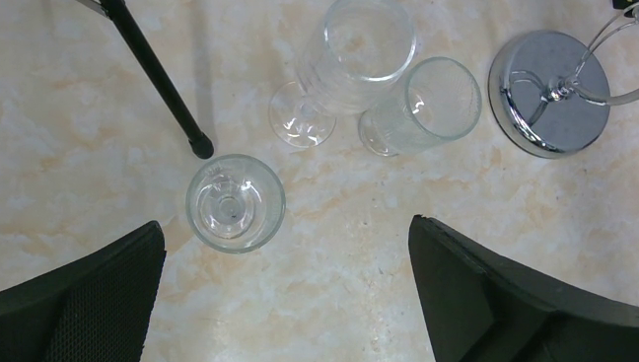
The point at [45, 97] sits 14.3 inches from the camera.
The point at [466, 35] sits 19.2 inches from the camera.
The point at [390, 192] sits 17.3 inches from the camera.
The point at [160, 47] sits 15.6 inches from the camera.
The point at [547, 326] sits 2.9 inches from the camera.
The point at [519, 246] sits 18.6 inches from the camera.
